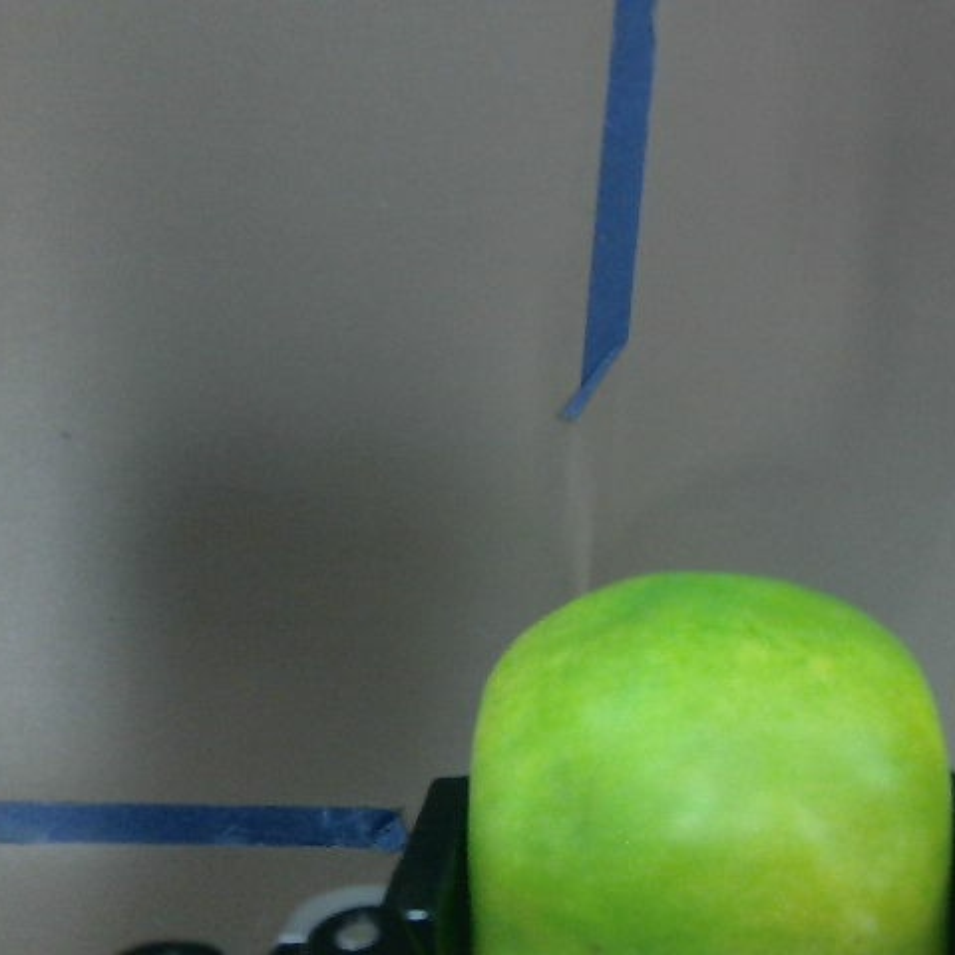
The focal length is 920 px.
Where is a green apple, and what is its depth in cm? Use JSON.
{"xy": [713, 761], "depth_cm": 15.7}
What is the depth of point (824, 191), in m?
0.210
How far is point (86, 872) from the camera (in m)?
0.212
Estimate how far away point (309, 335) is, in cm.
20.2
